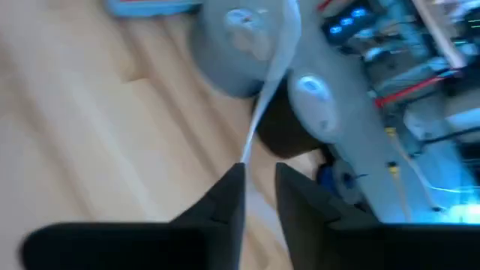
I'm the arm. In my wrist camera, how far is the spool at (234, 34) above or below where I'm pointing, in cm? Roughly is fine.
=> 7cm up.
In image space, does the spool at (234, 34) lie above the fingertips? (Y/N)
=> Y.
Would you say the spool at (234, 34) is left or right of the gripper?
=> Left.
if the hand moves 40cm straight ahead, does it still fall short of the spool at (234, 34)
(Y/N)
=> N.
